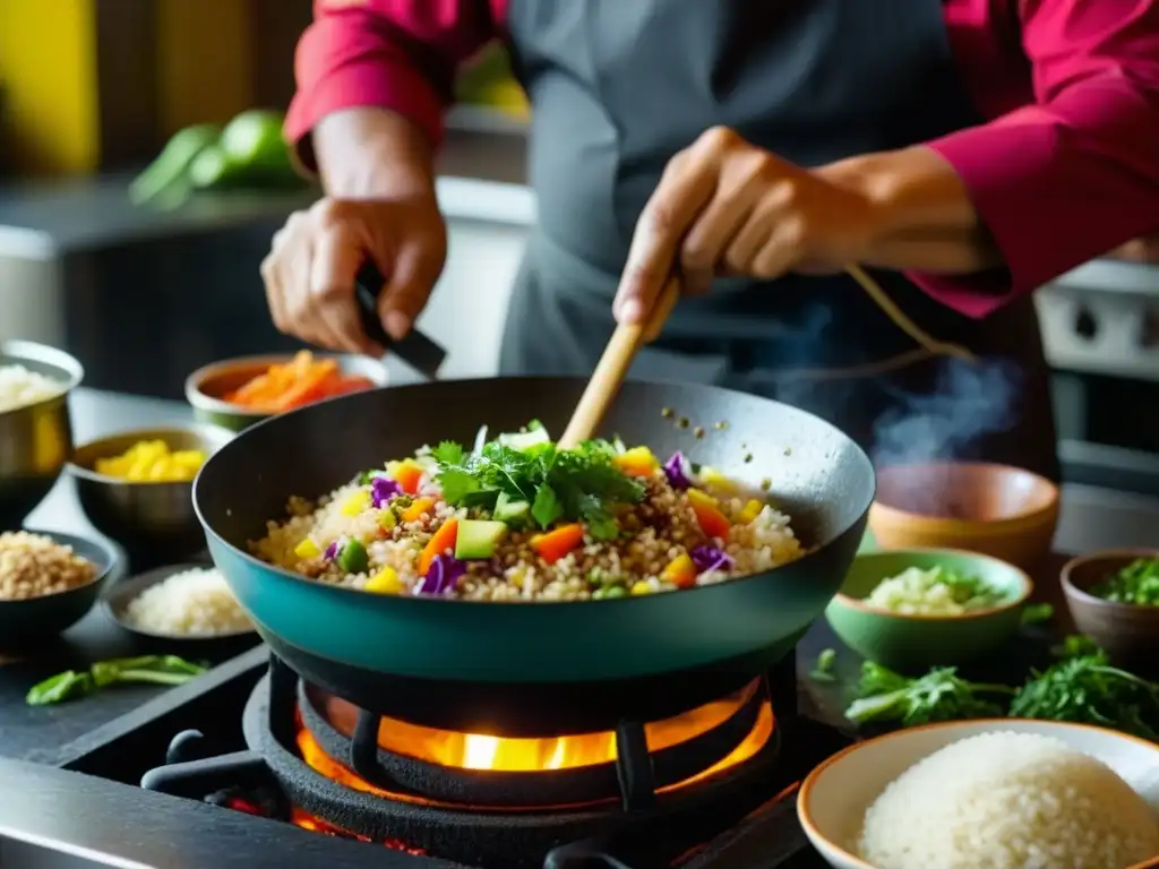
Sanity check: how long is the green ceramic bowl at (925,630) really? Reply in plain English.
Estimated 11 centimeters.
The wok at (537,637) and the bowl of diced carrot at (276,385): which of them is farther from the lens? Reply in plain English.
The bowl of diced carrot, I'd say.
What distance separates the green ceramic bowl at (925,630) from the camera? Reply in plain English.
130 centimeters or so.
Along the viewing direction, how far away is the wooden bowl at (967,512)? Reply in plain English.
Its depth is about 148 centimeters.
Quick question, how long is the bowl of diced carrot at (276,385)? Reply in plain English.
About 13 centimeters.
